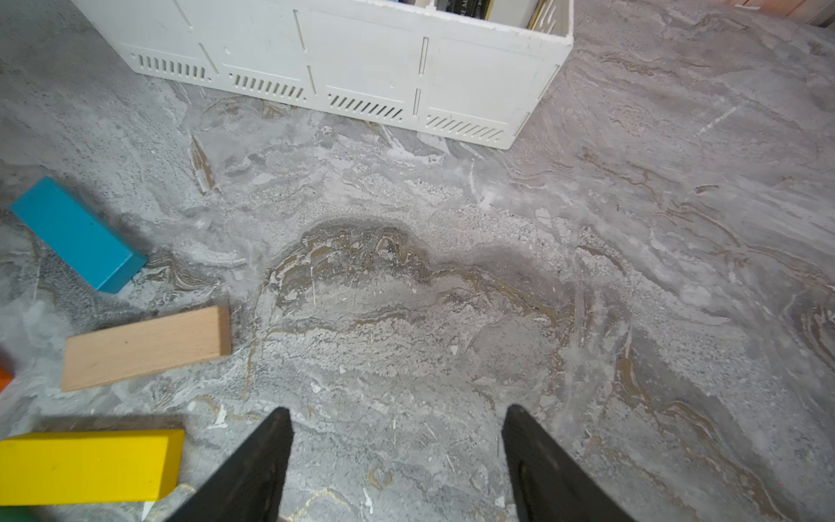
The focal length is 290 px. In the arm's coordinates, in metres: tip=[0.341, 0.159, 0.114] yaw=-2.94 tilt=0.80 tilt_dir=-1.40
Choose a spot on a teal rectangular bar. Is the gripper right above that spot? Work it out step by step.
Teal rectangular bar: pixel (71, 240)
Where the gripper would land: (396, 396)
Error right in the image ≈ -0.223 m
Error up in the image ≈ 0.089 m
Image right, in the arm's axes = (cos(yaw), sin(yaw)) = (cos(-2.94), sin(-2.94)) = (-0.980, -0.200)
Image up, in the arm's axes = (-sin(yaw), cos(yaw)) = (0.200, -0.980)
Move = error right × image right + error up × image up = -0.223 × (-0.980, -0.200) + 0.089 × (0.200, -0.980) = (0.236, -0.043) m
Goal = tip + move = (0.341, 0.159) + (0.236, -0.043) = (0.577, 0.116) m
Length of the move = √(0.236² + (-0.043)²) = 0.240 m
Lined up (within 0.02 m)? 0.240 ≥ 0.02, so no
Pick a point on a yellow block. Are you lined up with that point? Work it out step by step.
Yellow block: pixel (94, 466)
Where the gripper would land: (396, 396)
Error right in the image ≈ -0.169 m
Error up in the image ≈ -0.035 m
Image right, in the arm's axes = (cos(yaw), sin(yaw)) = (cos(-2.94), sin(-2.94)) = (-0.980, -0.200)
Image up, in the arm's axes = (-sin(yaw), cos(yaw)) = (0.200, -0.980)
Move = error right × image right + error up × image up = -0.169 × (-0.980, -0.200) + (-0.035) × (0.200, -0.980) = (0.159, 0.068) m
Goal = tip + move = (0.341, 0.159) + (0.159, 0.068) = (0.500, 0.227) m
Length of the move = √(0.159² + 0.068²) = 0.173 m
Lined up (within 0.02 m)? 0.173 ≥ 0.02, so no
